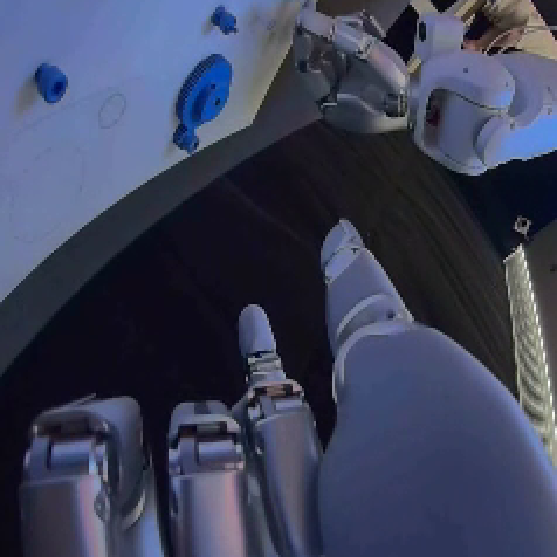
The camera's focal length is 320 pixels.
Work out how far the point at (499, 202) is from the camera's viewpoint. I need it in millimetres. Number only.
2238
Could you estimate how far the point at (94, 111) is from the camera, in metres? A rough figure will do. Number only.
0.20
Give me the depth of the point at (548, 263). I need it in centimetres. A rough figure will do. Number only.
194
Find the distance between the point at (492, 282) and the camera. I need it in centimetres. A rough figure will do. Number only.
202
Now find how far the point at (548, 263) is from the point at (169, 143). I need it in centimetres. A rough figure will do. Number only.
277
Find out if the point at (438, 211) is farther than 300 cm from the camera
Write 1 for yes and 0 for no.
0
